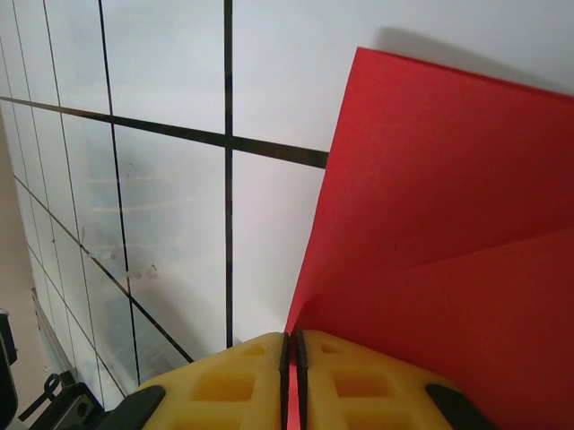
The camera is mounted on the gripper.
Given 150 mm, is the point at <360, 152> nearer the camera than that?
Yep.
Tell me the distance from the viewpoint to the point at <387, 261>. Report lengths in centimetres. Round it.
About 7 cm.
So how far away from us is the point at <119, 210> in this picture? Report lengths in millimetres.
Roughly 190 mm.
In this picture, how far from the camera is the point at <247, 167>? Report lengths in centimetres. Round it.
10 cm.
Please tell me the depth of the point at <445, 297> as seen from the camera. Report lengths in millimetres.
Maybe 64 mm.
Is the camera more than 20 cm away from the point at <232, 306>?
Nope.
